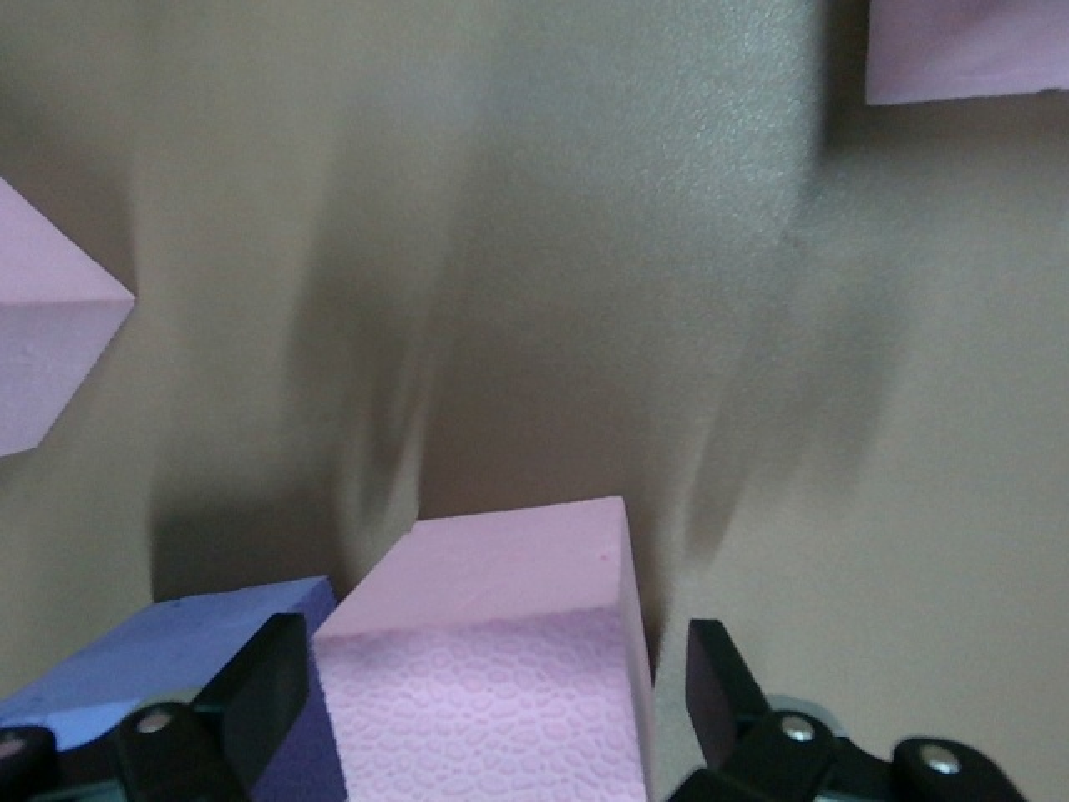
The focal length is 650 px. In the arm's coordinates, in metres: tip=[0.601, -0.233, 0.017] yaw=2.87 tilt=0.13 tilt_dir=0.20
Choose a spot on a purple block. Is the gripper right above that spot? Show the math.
Purple block: at (176, 644)
Going straight down, the gripper lands at: (499, 653)
Offset right in the image ≈ -0.084 m
Offset up in the image ≈ 0.003 m
Image right, in the arm's axes = (cos(yaw), sin(yaw)) = (cos(2.87), sin(2.87)) = (-0.963, 0.268)
Image up, in the arm's axes = (-sin(yaw), cos(yaw)) = (-0.268, -0.963)
Move = offset right · image right + offset up · image up = -0.084 · (-0.963, 0.268) + 0.003 · (-0.268, -0.963) = (0.080, -0.025) m
Target = tip + move = (0.601, -0.233) + (0.080, -0.025) = (0.681, -0.258) m
Length of the move = √(0.080² + (-0.025)²) = 0.084 m
Lined up (within 0.02 m)? 0.084 ≥ 0.02, so no
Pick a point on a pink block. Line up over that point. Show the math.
Pink block: at (485, 669)
Going straight down, the gripper lands at: (499, 653)
Offset right in the image ≈ 0.005 m (measured in the arm's xy plane; from this camera angle, the point appears left of the landing spot)
Offset up in the image ≈ 0.020 m (measured in the arm's xy plane; from this camera angle, the point appears below the landing spot)
Image right, in the arm's axes = (cos(yaw), sin(yaw)) = (cos(2.87), sin(2.87)) = (-0.963, 0.268)
Image up, in the arm's axes = (-sin(yaw), cos(yaw)) = (-0.268, -0.963)
Move = offset right · image right + offset up · image up = 0.005 · (-0.963, 0.268) + 0.020 · (-0.268, -0.963) = (-0.010, -0.018) m
Target = tip + move = (0.601, -0.233) + (-0.010, -0.018) = (0.591, -0.251) m
Length of the move = √((-0.010)² + (-0.018)²) = 0.021 m
Lined up before the move (within 0.02 m)? 0.021 ≥ 0.02, so no
